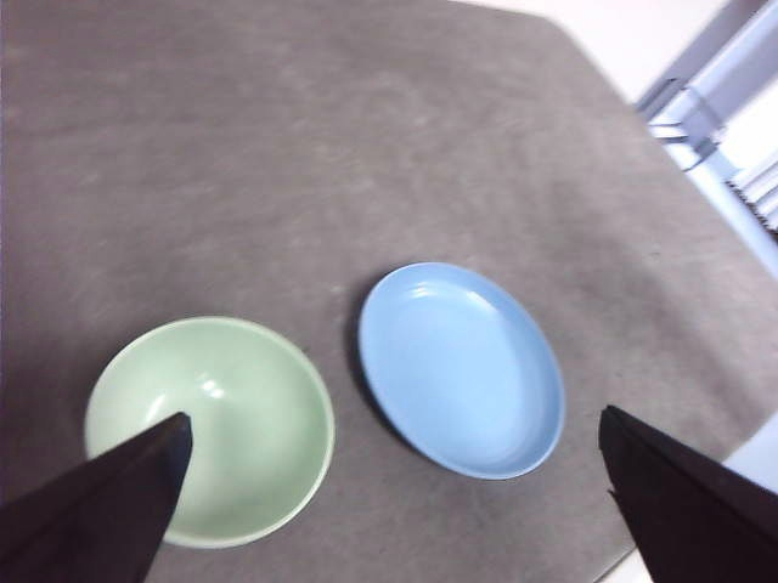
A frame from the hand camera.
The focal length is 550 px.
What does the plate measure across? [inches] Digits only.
7.8
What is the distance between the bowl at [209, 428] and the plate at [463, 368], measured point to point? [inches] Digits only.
8.8
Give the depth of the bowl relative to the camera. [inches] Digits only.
14.3
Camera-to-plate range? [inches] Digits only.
19.3
